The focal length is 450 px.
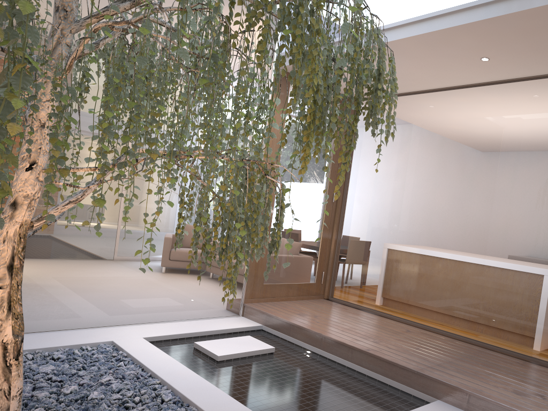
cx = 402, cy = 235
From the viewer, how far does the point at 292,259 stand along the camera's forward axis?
16.7 feet

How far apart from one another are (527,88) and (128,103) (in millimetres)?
3557

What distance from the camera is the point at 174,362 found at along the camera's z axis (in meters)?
3.15

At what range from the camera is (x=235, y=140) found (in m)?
1.27

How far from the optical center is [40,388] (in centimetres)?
257

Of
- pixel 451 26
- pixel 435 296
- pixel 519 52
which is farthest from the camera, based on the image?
pixel 435 296

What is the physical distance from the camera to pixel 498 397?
284 cm

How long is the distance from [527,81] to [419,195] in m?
1.50

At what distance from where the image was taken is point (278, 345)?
13.1 feet

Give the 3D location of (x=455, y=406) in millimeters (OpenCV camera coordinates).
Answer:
(381, 1125, 2970)

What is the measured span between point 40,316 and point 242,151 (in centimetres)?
306

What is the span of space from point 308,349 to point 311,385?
826mm

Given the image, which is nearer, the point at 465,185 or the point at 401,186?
the point at 465,185

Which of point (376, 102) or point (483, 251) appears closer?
point (376, 102)

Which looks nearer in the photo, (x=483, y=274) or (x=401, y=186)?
(x=483, y=274)

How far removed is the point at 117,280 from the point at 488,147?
3.44 meters

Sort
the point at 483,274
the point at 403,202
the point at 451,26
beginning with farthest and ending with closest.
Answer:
the point at 403,202 → the point at 483,274 → the point at 451,26

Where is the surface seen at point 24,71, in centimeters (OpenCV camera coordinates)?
(-68, -30, 81)

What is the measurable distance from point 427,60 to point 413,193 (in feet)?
4.56

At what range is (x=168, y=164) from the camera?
4.31 feet

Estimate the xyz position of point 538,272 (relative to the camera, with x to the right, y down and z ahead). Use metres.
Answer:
(1.18, 0.31, 3.85)

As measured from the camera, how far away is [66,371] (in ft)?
9.31

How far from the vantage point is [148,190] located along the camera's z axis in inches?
51.2
